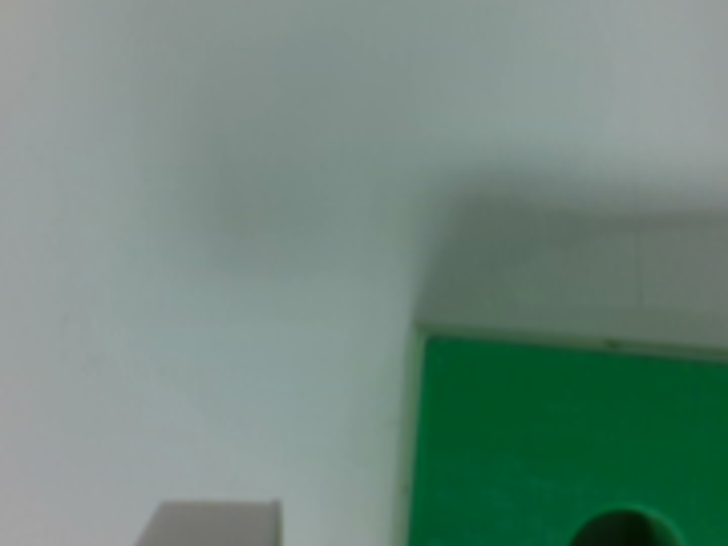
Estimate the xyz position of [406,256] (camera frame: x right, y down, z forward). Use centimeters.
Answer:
(0.7, -0.3, 20.2)

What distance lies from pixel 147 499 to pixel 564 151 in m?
0.09

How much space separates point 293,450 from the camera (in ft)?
0.67

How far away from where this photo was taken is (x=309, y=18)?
0.655 ft

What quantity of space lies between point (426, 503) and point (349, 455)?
0.102 ft

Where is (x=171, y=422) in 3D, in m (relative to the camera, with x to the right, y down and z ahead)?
(-0.031, 0.024, 0.202)

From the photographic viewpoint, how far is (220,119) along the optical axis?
0.20 m

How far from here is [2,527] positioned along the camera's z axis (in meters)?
0.20

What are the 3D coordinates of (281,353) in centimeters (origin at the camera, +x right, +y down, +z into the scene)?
(-1.3, 1.3, 20.2)

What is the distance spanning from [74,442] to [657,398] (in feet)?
0.30

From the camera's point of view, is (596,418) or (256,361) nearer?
(596,418)

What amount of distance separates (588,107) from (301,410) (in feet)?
0.22

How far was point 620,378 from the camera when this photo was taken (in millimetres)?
174

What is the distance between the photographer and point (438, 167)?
0.662 ft

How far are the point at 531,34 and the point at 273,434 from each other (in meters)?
0.08

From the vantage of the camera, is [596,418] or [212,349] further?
[212,349]

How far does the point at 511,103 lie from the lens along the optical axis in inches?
7.94

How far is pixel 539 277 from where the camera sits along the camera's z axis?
20.3 cm

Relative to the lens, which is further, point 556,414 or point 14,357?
point 14,357

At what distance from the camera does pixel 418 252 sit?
0.20 meters

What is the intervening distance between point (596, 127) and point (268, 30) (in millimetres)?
56
